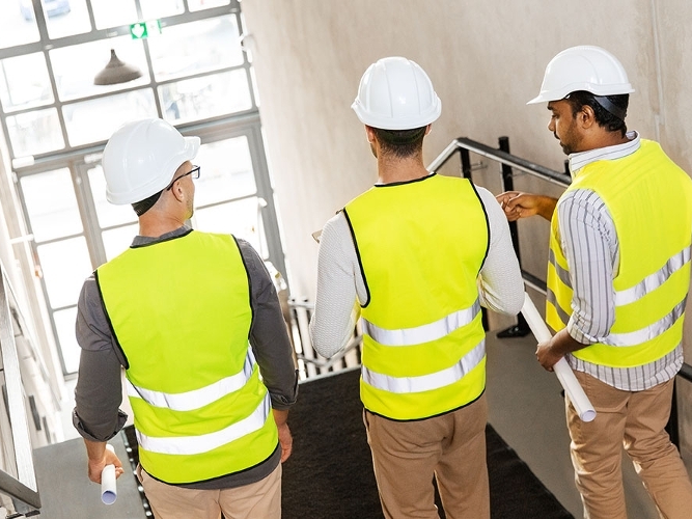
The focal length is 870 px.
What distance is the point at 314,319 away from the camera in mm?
2082

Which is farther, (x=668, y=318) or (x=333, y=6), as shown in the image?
(x=333, y=6)

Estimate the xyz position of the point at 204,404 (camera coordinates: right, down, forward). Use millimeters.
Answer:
(-326, 334, 2006)

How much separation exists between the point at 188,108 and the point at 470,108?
6752mm

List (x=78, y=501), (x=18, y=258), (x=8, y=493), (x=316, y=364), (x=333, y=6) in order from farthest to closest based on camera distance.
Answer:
(x=18, y=258) > (x=316, y=364) > (x=333, y=6) > (x=78, y=501) > (x=8, y=493)

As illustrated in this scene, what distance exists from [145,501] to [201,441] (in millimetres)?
1160

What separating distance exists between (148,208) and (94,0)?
867cm

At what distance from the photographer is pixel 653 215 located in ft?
6.91

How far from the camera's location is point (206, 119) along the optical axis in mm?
10290

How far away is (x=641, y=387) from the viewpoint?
227cm

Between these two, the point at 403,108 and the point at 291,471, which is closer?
the point at 403,108

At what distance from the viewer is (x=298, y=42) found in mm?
7387

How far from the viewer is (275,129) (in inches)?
364

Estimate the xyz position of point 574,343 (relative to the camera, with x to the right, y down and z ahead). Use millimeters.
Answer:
(596, 218, 2265)

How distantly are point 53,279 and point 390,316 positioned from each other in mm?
8919

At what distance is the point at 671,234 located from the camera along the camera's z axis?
84.3 inches

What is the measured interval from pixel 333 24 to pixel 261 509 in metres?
4.70

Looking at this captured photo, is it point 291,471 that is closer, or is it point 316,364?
point 291,471

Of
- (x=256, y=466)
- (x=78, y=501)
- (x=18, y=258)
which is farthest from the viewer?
(x=18, y=258)

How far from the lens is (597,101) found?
7.12ft

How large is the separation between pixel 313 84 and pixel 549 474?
4.81 m

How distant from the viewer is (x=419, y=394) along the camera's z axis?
2.15 meters

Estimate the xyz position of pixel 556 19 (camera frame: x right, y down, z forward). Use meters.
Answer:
(0.77, -0.88, 3.17)
